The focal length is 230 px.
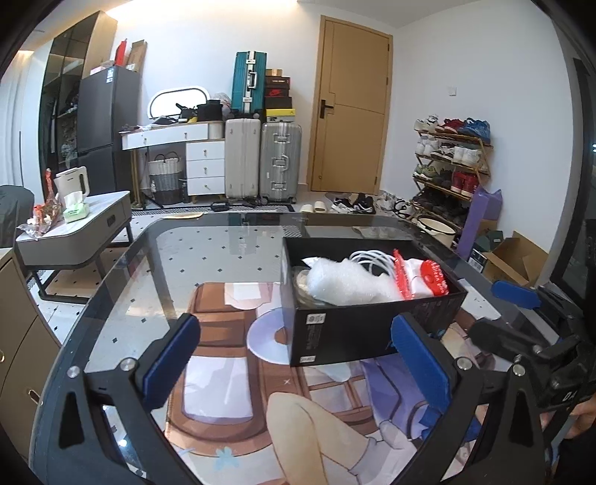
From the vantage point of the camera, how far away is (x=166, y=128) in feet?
4.978

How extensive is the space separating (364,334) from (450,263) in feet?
1.144

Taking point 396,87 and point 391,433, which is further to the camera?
point 396,87

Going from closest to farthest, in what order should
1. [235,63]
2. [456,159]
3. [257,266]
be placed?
[257,266], [456,159], [235,63]

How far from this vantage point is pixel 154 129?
4.880 ft

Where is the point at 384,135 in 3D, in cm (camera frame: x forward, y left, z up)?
(236.8, -105.7, 135.3)

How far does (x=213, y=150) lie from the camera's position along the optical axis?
1734mm

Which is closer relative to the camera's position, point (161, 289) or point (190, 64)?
point (161, 289)

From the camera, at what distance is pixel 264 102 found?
1.705 m

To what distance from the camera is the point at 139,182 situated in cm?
187.8

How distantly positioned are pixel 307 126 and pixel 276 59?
0.838 meters

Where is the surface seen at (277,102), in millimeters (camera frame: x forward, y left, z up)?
(1728, 171, 1291)

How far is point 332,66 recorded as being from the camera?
1884mm

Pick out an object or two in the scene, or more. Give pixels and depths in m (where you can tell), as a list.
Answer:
- grey side table (82,231)
- open black box (354,336): 0.176 m
- kettle (73,183)
- shoe rack (451,160): 1.268 m
- glass-topped table (149,261)
- wooden door (350,105): 2.142 m

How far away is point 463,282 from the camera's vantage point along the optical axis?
0.330 m

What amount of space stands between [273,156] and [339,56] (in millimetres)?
1479

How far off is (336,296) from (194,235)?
353mm

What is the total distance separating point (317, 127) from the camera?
2.222 meters
